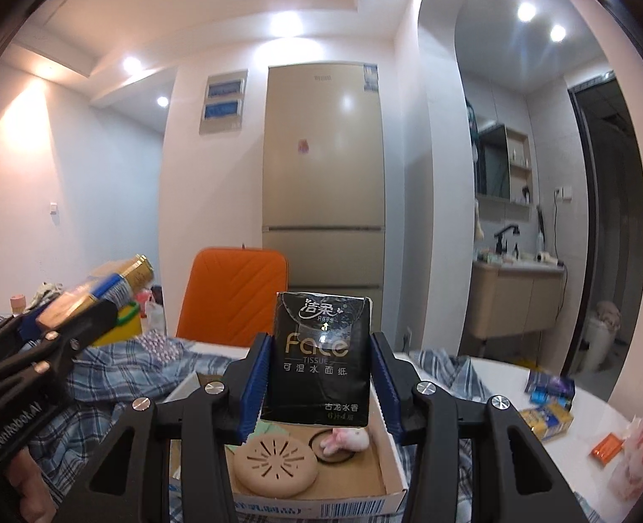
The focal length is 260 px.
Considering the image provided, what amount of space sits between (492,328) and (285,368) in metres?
1.495

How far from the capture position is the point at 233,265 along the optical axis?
688mm

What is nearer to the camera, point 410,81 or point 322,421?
point 322,421

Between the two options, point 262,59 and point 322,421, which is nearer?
point 322,421

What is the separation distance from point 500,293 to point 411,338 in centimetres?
57.3

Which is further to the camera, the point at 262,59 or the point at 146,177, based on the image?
the point at 146,177

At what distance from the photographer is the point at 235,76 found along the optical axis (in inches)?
56.53

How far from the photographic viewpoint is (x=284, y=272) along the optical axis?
0.632 meters

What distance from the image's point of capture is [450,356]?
0.393 meters

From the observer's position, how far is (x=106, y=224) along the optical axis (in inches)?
82.22

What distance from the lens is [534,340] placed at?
1.456 m

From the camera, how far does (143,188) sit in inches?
103.45

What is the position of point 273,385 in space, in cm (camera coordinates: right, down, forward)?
(-1.9, 4.9, 9.4)

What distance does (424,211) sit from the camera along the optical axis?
4.081ft

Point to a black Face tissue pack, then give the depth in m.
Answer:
(320, 358), 0.096 m

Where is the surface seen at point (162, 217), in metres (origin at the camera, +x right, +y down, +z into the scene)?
(-1.139, -0.324, 1.583)

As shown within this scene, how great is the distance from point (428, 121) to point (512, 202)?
963mm

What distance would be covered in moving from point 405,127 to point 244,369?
172.6 cm
